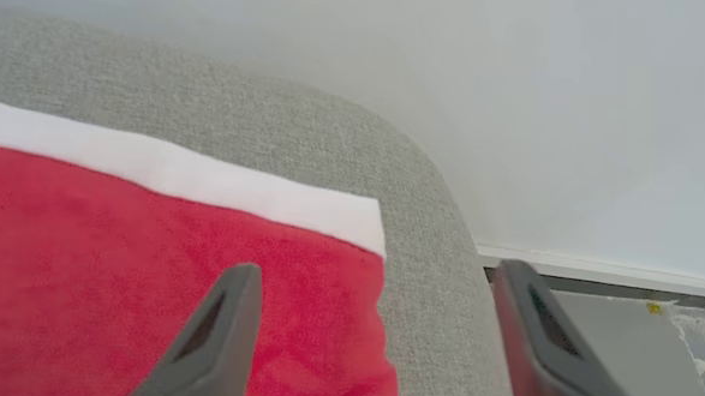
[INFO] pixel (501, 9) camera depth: 427 millimeters
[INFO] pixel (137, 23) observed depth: 384 millimeters
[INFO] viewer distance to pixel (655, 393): 818 millimeters
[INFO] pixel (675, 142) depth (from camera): 612 millimeters
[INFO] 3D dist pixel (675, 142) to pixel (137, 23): 536 millimeters
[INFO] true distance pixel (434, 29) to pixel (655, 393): 679 millimeters
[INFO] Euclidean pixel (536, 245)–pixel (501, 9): 389 millimeters
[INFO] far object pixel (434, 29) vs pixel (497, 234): pixel (497, 234)
